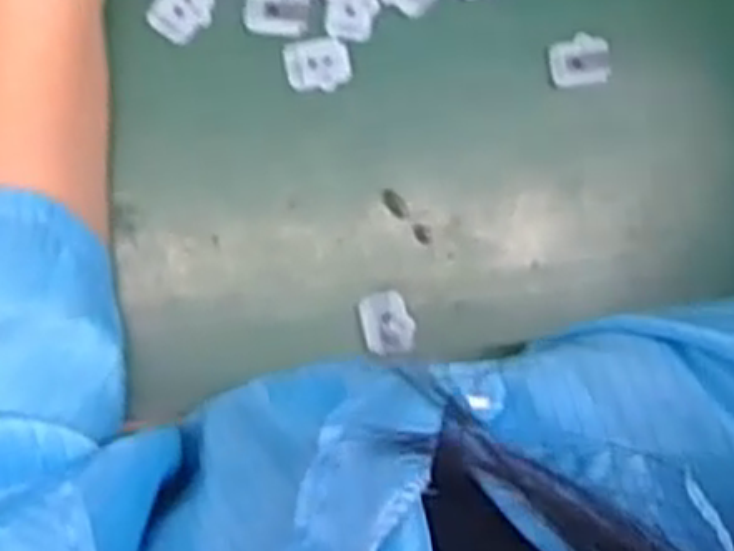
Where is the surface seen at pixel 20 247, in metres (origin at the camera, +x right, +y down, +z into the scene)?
(-0.099, -0.008, 0.353)

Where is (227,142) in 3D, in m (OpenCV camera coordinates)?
(-0.048, -0.046, 0.421)

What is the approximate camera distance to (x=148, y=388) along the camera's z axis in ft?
1.378

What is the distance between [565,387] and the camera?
1.092 ft

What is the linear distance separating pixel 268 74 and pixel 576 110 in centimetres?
11.1

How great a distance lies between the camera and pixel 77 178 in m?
0.383

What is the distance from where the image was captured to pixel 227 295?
1.377 ft

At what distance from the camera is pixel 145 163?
1.374 ft

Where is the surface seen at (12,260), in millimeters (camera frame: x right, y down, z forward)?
(-101, -4, 350)

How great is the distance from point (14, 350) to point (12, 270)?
0.023m

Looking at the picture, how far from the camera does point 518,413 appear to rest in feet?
1.090

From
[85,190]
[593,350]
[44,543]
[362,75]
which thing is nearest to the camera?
[44,543]

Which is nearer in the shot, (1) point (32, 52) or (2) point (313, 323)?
(1) point (32, 52)

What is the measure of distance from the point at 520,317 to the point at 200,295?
0.111m

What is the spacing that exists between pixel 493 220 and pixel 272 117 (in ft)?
0.281

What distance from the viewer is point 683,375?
12.47 inches

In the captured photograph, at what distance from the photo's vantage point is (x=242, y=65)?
1.385ft

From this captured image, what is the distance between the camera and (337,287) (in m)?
0.422

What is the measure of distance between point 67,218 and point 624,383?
170 mm

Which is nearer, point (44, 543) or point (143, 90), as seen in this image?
point (44, 543)

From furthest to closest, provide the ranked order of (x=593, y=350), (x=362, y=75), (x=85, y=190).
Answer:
1. (x=362, y=75)
2. (x=85, y=190)
3. (x=593, y=350)

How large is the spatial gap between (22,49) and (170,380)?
0.400 ft

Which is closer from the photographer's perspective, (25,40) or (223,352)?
(25,40)
